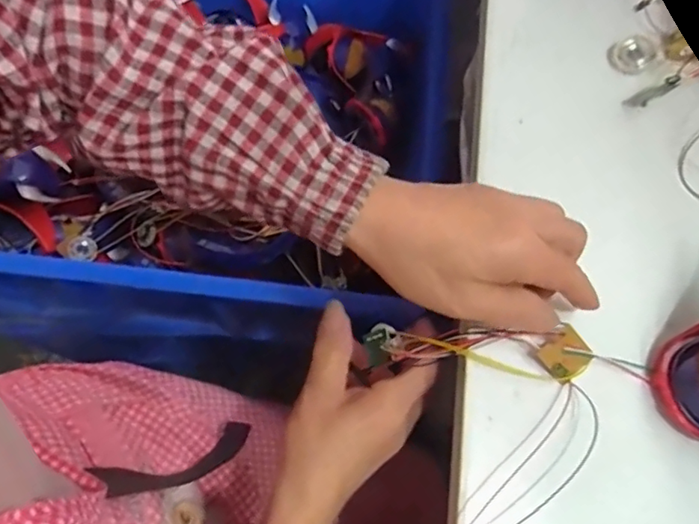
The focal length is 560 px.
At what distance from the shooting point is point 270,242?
51.7cm

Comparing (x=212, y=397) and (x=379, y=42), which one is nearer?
(x=212, y=397)

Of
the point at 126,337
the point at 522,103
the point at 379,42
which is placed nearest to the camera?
the point at 522,103

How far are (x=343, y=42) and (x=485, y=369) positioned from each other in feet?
1.43

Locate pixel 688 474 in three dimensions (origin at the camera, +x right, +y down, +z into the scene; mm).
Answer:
(184, 115, 302)

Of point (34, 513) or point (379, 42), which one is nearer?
point (34, 513)

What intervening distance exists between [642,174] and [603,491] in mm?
201

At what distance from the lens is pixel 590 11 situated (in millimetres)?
397

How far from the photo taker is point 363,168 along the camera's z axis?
0.878 feet

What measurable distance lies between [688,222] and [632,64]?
0.11 meters

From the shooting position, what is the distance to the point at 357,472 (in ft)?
1.05

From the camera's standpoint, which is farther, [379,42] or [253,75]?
[379,42]

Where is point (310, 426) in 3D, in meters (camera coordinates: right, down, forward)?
(-0.022, 0.094, 0.318)

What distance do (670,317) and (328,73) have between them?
0.43 m

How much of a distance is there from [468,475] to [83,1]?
0.29 m

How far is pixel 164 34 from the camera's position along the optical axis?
25.6 cm

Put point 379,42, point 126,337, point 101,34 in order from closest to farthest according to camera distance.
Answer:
point 101,34
point 379,42
point 126,337

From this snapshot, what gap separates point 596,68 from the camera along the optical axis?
0.38 metres

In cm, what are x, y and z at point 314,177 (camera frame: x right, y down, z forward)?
(-1.6, -3.9, 25.8)

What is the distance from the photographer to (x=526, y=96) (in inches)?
14.63

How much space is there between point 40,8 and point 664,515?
1.280 ft

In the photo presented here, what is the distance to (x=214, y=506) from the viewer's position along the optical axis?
1.340 ft

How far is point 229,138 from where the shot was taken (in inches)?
10.22
